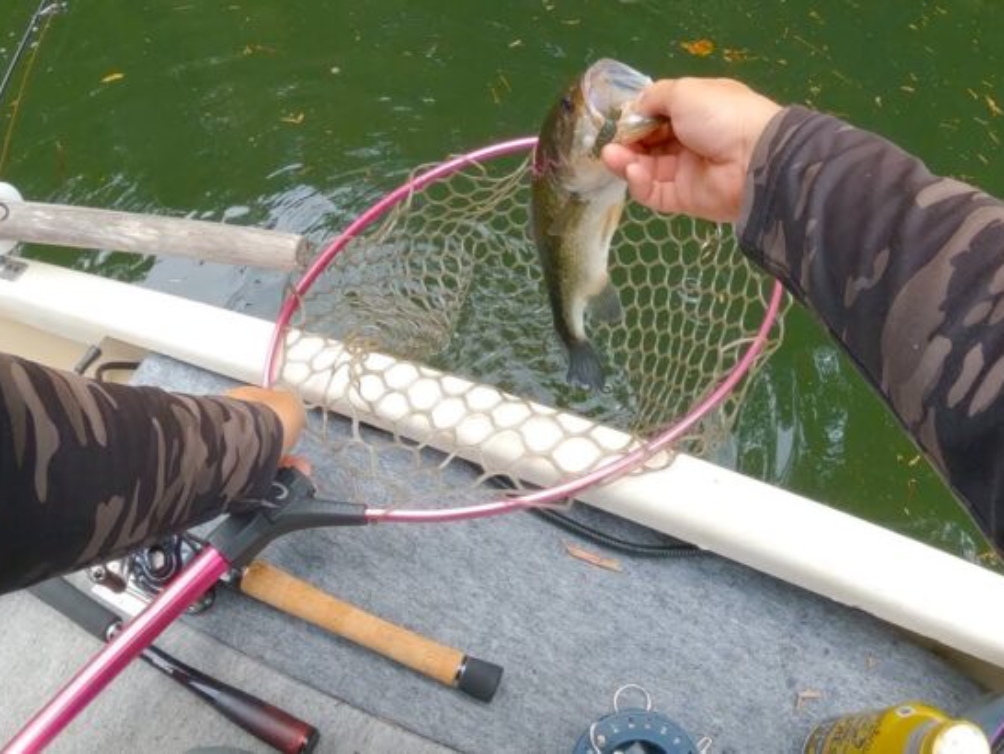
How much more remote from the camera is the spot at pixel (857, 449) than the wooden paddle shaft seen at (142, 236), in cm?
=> 48.2 centimeters
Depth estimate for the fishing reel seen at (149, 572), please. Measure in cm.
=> 101.1 centimeters
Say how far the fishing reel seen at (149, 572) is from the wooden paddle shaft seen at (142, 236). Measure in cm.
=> 36.4 centimeters
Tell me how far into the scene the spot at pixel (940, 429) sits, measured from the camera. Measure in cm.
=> 65.6 centimeters
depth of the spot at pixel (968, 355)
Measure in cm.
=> 64.5 centimeters
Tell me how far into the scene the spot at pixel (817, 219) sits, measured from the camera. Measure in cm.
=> 71.9 centimeters
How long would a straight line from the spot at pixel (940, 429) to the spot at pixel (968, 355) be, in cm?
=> 4.6 centimeters
